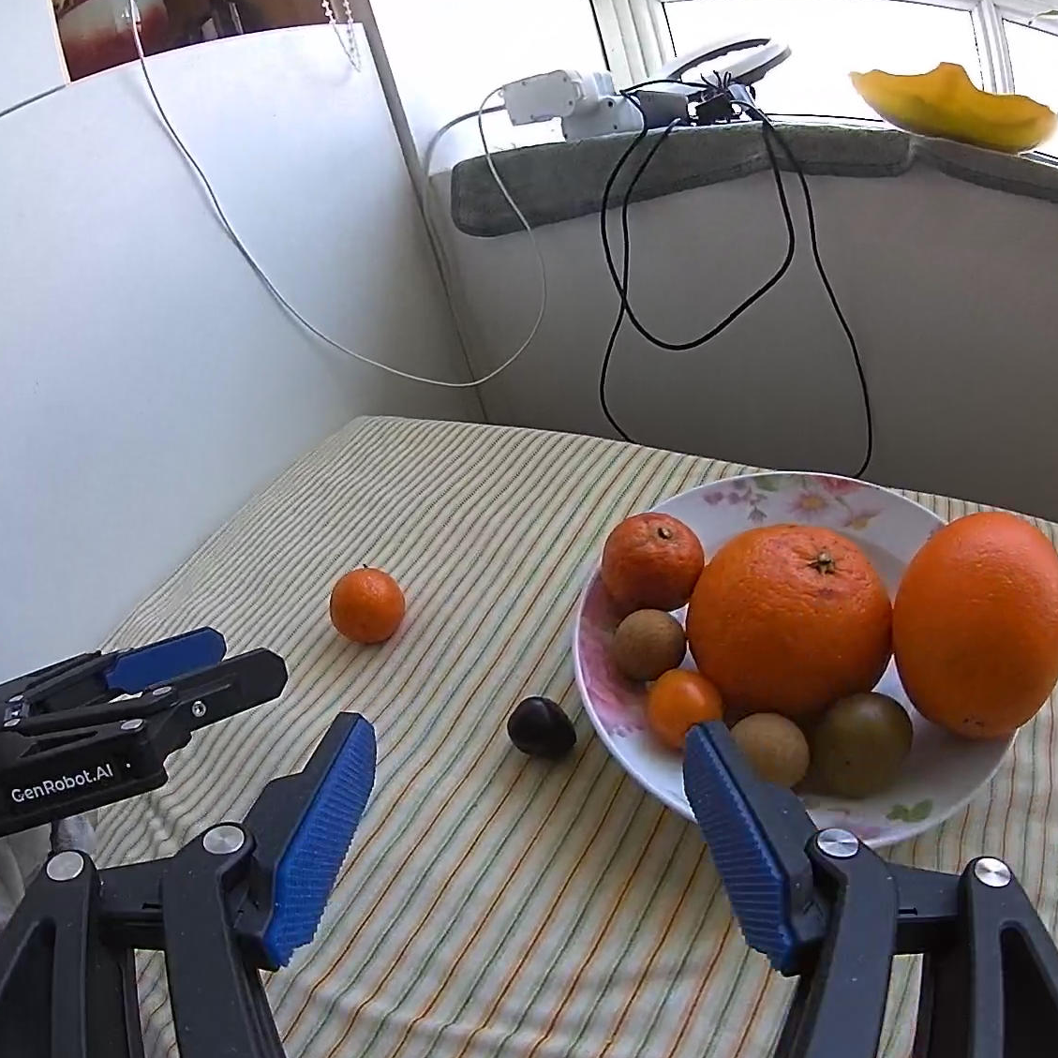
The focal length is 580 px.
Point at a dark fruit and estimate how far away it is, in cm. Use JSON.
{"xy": [541, 726], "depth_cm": 19.9}
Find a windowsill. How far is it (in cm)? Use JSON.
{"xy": [709, 165], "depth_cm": 33.5}
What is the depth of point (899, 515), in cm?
21.3
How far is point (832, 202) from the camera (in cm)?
30.7
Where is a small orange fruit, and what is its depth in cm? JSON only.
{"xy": [682, 707], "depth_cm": 16.6}
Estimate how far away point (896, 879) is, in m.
0.07
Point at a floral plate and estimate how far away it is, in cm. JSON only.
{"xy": [811, 494], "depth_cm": 23.8}
